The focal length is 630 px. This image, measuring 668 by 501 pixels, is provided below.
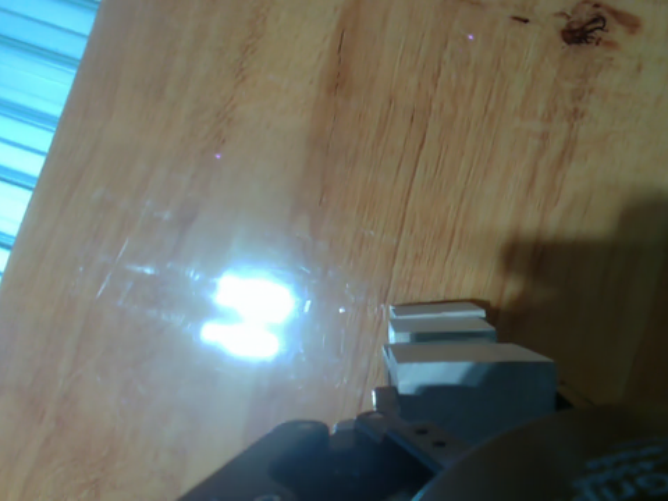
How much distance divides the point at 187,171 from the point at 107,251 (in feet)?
0.258

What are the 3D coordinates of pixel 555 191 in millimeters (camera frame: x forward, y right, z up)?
(446, 160, 43)

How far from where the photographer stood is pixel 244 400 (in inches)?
17.47

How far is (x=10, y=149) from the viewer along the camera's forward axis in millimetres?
460

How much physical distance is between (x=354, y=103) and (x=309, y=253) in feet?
0.371

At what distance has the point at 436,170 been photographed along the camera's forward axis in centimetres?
45.0

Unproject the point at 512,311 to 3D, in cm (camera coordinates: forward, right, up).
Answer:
(44.2, 12.7, -4.3)

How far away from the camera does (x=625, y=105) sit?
449 millimetres

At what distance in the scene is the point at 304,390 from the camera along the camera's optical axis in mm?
443

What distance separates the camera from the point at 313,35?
18.05 inches

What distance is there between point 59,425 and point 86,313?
7.8cm

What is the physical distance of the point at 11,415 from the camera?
44.8 cm

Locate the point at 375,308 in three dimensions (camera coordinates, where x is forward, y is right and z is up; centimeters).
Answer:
(44.5, 2.9, -4.1)

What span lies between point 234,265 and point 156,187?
0.258ft

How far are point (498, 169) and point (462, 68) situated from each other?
78mm

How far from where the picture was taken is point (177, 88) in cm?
45.9

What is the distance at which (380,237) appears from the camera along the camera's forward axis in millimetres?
448

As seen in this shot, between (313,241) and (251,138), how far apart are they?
3.41 inches
